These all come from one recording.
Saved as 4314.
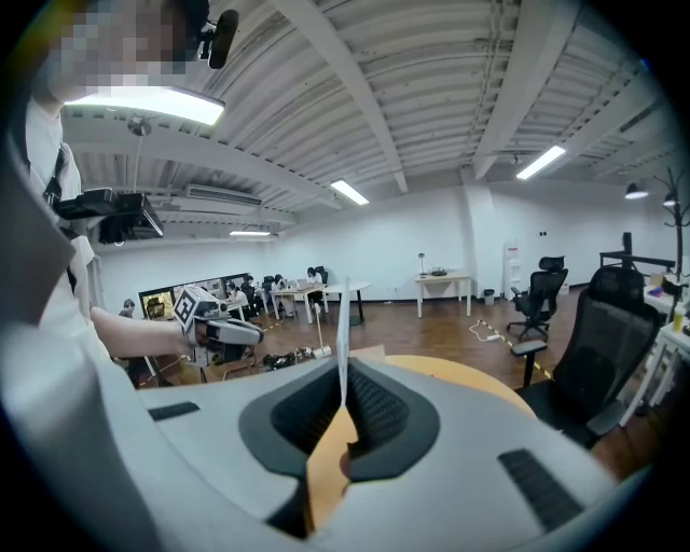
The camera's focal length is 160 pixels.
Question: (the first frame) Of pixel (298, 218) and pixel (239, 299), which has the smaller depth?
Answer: Pixel (239, 299) is nearer.

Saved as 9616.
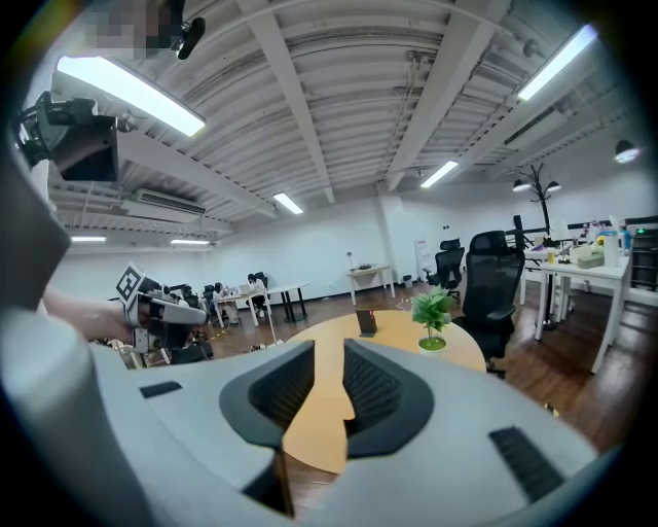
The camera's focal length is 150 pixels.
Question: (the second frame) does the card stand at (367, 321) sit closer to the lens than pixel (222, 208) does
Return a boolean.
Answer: True

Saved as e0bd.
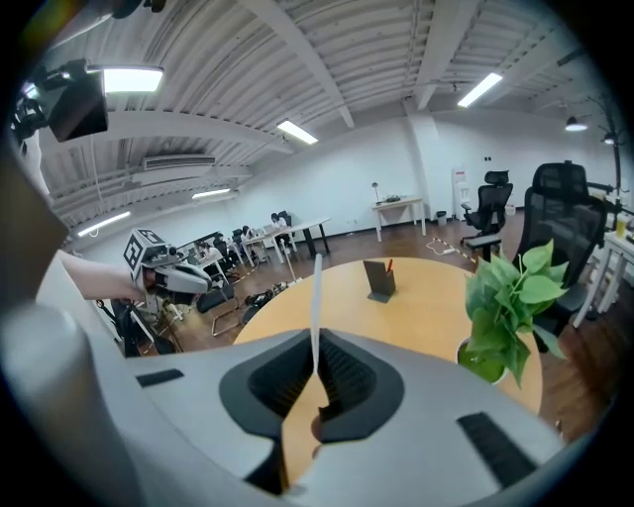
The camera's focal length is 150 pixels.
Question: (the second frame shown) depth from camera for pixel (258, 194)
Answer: 3.29 m or so.

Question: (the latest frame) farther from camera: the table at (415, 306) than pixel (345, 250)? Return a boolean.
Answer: False

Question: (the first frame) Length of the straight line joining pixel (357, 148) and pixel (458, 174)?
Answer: Looks like 2.50 m.

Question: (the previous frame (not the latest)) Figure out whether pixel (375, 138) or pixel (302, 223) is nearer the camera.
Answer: Should be pixel (375, 138).

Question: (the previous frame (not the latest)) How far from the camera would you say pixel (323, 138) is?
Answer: Close to 2.04 m.

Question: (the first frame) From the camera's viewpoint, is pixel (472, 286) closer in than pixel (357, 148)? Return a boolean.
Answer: False

